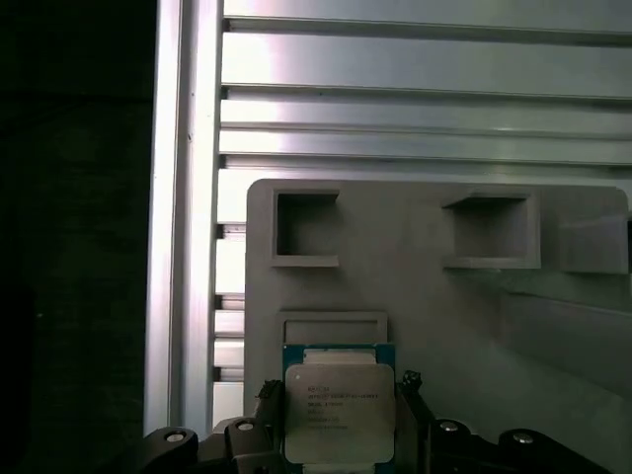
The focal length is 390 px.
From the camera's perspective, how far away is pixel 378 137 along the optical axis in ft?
0.743

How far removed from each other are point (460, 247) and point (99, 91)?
1.142m

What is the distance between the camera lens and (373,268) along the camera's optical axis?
8.54 inches

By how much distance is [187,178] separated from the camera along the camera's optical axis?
8.78 inches

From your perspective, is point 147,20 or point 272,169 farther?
point 147,20

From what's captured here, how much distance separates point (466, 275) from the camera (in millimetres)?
218

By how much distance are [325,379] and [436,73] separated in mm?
183

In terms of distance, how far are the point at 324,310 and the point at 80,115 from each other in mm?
1120

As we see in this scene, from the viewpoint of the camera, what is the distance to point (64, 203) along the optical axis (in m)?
1.046

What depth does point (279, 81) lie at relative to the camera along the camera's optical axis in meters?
0.225

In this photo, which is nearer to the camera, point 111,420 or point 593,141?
point 593,141

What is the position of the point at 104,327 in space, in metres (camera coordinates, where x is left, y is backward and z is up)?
(0.560, -1.034, -0.226)

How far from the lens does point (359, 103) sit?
8.97 inches

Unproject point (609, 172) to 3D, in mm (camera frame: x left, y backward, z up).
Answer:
(-176, -231, 42)

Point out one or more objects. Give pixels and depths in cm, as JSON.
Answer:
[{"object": "cpu", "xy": [339, 413], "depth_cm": 15.1}]

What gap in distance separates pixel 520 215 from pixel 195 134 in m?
0.178

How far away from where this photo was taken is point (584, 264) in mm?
204
